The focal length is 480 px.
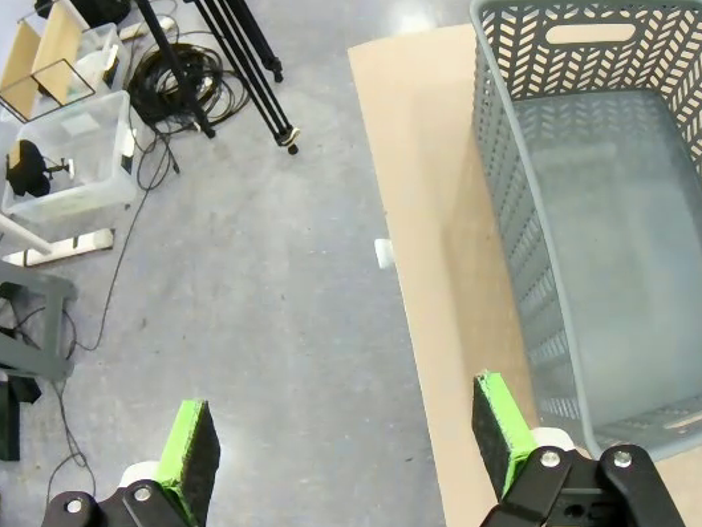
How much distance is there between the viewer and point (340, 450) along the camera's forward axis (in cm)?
116.3

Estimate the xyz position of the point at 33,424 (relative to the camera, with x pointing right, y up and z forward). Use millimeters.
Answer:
(-1057, -541, 1296)

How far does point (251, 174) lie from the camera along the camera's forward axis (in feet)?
4.703

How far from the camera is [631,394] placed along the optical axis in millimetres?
312

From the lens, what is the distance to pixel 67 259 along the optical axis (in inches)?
57.12

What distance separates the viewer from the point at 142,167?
150.8 centimetres

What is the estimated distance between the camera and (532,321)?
0.991 ft

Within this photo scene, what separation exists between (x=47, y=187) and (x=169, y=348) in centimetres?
80.9

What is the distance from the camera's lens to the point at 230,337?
129.3cm

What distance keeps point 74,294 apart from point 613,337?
1547 millimetres

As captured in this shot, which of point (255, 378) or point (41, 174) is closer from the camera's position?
point (255, 378)

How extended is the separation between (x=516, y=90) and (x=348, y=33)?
1350 millimetres

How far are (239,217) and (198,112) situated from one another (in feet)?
1.176

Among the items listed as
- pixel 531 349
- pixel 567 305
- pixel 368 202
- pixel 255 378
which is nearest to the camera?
pixel 567 305

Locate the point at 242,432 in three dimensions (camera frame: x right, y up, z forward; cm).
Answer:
(-29.1, -45.1, 121.1)

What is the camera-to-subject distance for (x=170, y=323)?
52.35 inches

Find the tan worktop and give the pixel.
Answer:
(426, 170)

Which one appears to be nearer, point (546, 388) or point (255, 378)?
point (546, 388)
